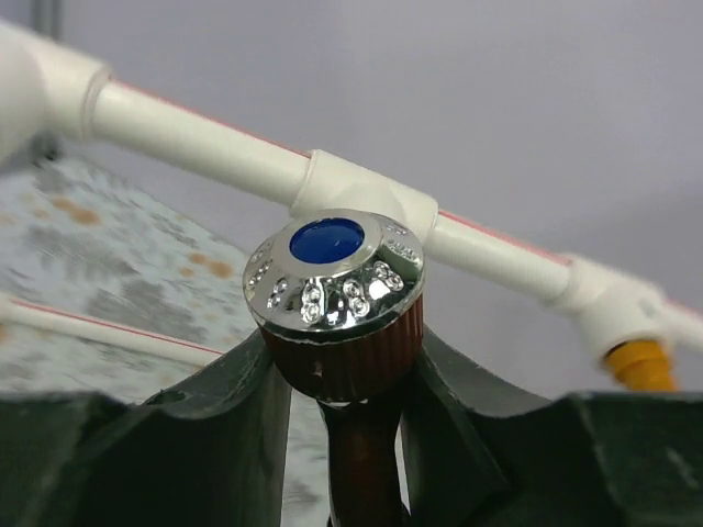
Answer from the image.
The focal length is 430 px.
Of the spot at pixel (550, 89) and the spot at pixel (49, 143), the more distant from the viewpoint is the spot at pixel (49, 143).
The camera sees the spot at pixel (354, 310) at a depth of 8.7cm.
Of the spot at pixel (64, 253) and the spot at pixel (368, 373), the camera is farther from the spot at pixel (64, 253).
